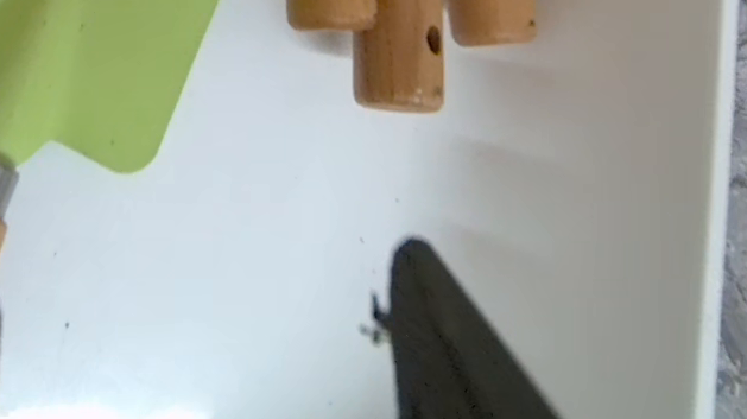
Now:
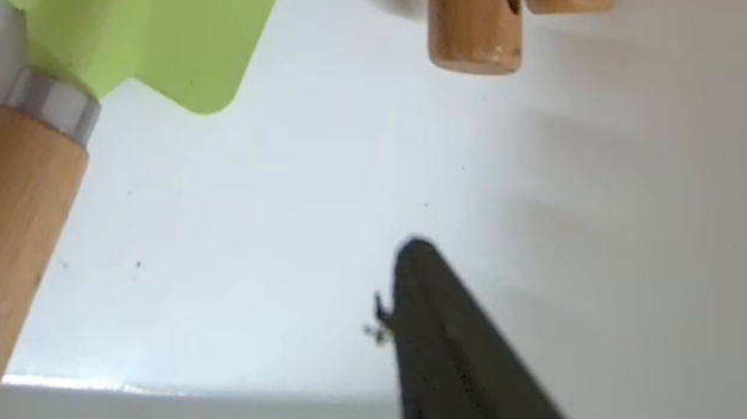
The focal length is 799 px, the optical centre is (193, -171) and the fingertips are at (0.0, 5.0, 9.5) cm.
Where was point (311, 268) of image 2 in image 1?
[258, 306]
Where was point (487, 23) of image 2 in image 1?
[408, 64]
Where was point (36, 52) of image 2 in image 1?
out of view
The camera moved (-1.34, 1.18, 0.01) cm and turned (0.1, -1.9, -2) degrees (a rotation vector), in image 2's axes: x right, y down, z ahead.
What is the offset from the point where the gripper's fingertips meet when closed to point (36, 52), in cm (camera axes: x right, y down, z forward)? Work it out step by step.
Match in image 1: out of view, so can't triangulate
Estimated depth ≈ 16.1 cm
Right of the camera ≈ -3.2 cm
Down from the camera ≈ 4.2 cm
Offset = (right, down, depth) - fingertips = (-3.2, 4.2, 16.1) - (0.0, 5.0, 9.5) = (-3.2, -0.8, 6.6) cm
Between the fingers? no
